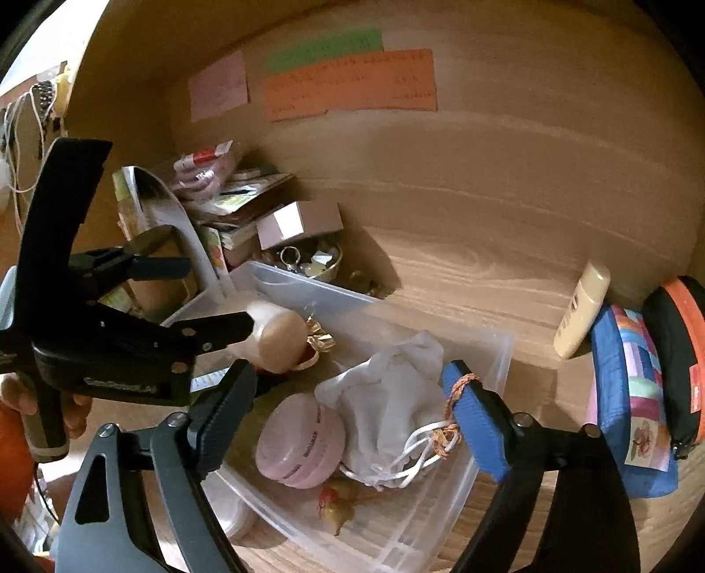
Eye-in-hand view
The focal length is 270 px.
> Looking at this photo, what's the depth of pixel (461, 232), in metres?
Looks like 0.254 metres.
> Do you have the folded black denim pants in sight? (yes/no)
No.
